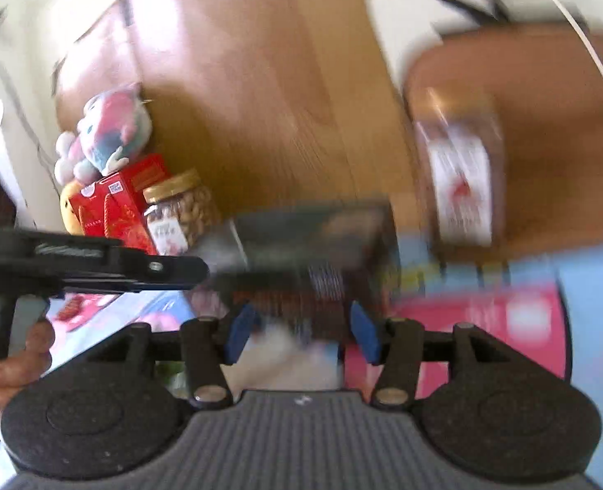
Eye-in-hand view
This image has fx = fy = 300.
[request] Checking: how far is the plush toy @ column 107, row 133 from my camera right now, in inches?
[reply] 15.5
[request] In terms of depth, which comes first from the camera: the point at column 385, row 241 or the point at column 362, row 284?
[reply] point at column 362, row 284
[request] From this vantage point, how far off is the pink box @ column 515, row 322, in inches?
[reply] 7.5
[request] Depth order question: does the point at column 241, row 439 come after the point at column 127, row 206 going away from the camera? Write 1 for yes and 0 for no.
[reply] 0
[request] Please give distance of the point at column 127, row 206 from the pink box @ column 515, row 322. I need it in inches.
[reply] 19.8
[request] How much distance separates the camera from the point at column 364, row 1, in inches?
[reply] 11.5
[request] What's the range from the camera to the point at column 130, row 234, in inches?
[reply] 17.5
